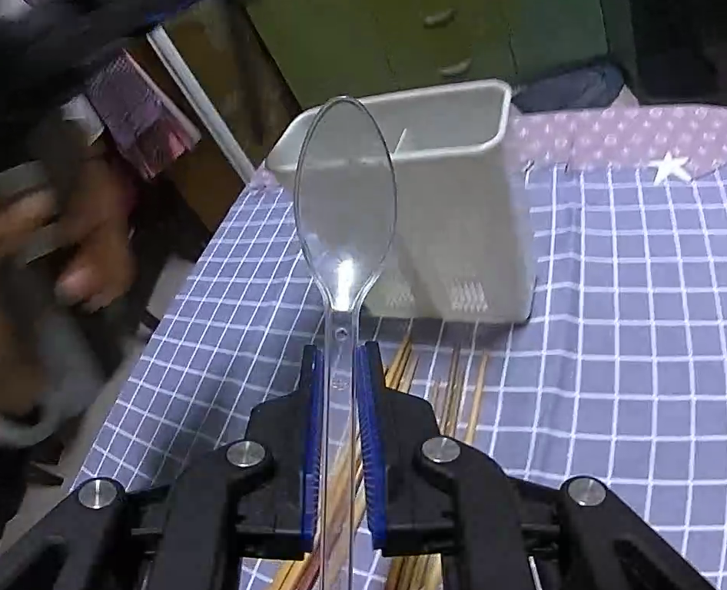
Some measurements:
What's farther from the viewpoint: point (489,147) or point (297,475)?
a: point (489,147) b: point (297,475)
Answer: a
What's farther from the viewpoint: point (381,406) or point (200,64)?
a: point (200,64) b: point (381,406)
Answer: a
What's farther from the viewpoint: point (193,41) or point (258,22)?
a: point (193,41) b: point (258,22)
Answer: b
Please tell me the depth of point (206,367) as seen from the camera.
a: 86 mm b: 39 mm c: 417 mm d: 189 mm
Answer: c
